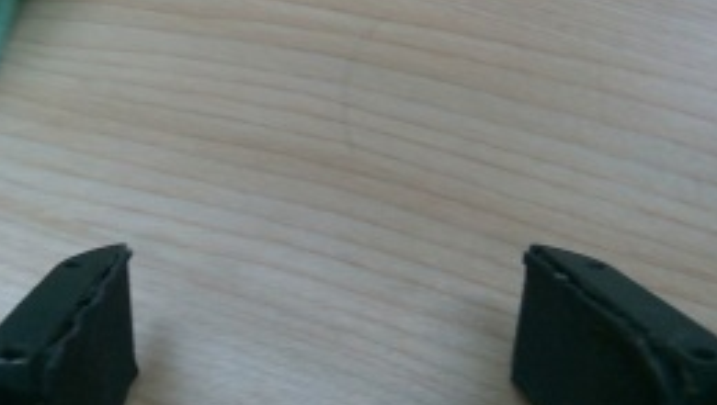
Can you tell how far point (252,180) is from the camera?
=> About 122 millimeters.
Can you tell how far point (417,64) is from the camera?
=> About 143 millimeters.
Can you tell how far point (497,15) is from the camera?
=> About 154 millimeters.
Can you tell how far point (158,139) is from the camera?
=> About 125 millimeters.
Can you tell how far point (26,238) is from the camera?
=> About 109 millimeters.
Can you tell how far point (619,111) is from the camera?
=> About 141 millimeters.
